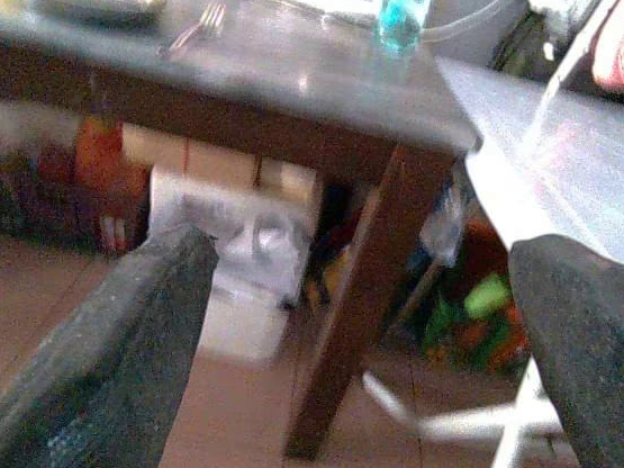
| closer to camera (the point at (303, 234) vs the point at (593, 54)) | the point at (593, 54) |
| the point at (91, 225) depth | 1127 mm |
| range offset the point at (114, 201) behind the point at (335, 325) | 457 mm |
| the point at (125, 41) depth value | 432 mm |
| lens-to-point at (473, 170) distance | 446 mm |
